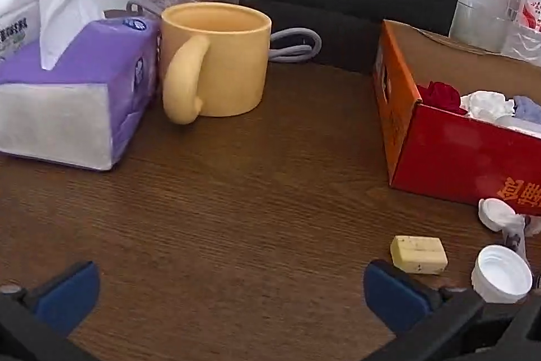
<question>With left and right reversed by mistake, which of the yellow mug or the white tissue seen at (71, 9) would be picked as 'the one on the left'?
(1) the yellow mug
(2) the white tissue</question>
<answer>(1) the yellow mug</answer>
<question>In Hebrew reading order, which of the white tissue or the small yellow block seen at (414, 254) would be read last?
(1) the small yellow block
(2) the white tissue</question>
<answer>(2) the white tissue</answer>
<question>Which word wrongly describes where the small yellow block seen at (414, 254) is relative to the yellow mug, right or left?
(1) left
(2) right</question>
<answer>(1) left</answer>
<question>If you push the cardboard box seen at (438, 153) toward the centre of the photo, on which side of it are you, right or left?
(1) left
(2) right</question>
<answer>(2) right</answer>
